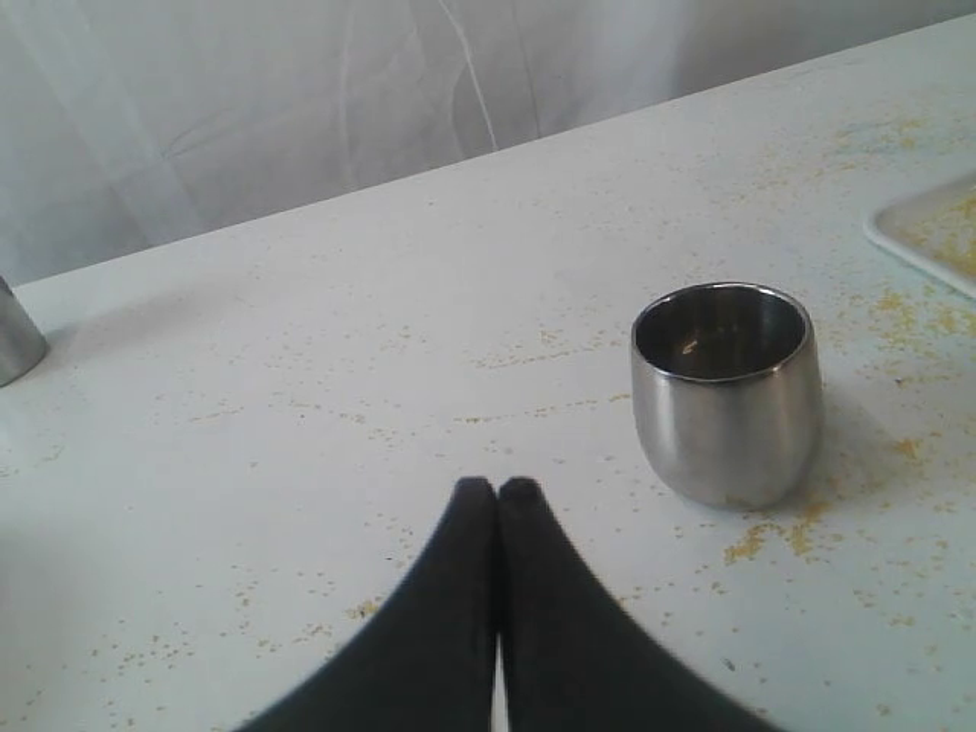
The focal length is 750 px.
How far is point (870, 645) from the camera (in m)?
0.256
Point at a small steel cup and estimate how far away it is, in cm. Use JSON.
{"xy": [725, 392], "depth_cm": 27.2}
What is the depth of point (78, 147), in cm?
75.8
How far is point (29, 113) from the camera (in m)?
0.736
